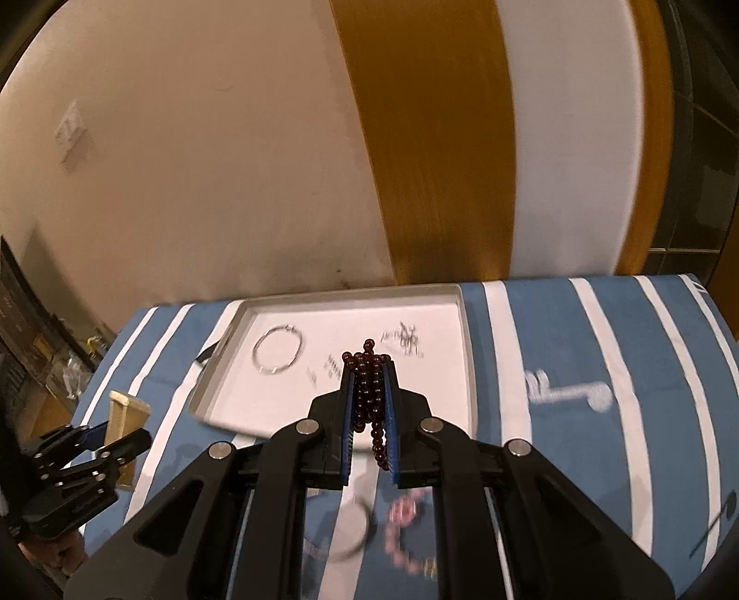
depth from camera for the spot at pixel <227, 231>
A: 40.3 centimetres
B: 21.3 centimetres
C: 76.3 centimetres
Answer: A
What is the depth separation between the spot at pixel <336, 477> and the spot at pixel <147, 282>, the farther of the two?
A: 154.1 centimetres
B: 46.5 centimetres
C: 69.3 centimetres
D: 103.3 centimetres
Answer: B
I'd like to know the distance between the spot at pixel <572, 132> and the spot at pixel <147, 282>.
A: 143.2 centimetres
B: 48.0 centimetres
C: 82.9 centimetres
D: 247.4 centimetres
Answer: C
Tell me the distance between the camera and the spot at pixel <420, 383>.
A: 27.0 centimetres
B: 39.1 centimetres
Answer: A
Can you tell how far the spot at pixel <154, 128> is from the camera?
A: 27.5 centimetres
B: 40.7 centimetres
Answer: A
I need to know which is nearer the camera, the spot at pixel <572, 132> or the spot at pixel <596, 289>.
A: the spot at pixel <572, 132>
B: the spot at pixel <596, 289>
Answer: A
